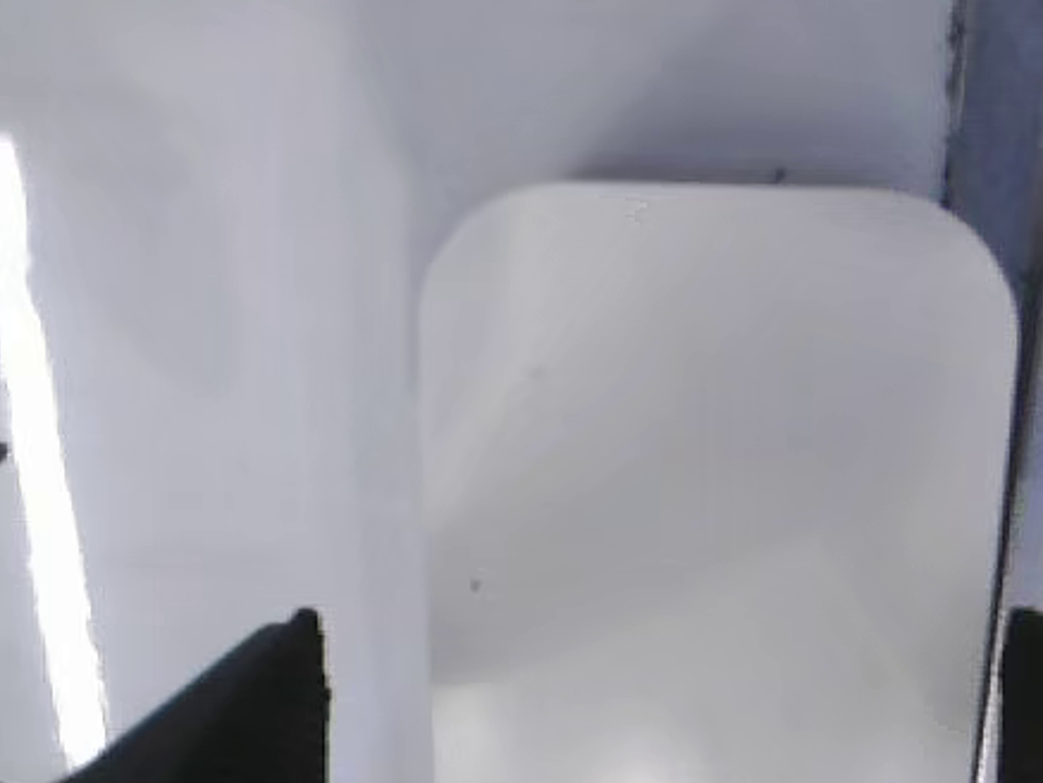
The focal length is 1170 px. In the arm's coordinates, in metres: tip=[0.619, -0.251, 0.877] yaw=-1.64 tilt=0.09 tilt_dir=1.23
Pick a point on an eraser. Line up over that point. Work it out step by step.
Eraser: at (710, 442)
Where the gripper would land: (658, 666)
Error right in the picture: about 0.004 m
Error up in the picture: about 0.025 m
Picture right, in the arm's axes = (cos(yaw), sin(yaw)) = (cos(-1.64), sin(-1.64)) = (-0.069, -0.998)
Picture up, in the arm's axes = (-sin(yaw), cos(yaw)) = (0.998, -0.069)
Move = error right * picture right + error up * picture up = 0.004 * (-0.069, -0.998) + 0.025 * (0.998, -0.069) = (0.025, -0.006) m
New position = tip + move = (0.619, -0.251) + (0.025, -0.006) = (0.644, -0.257) m
Distance to move = sqrt(0.025^2 + (-0.006)^2) = 0.026 m
Lined up before moving (within 0.02 m)? 0.026 >= 0.02, so no
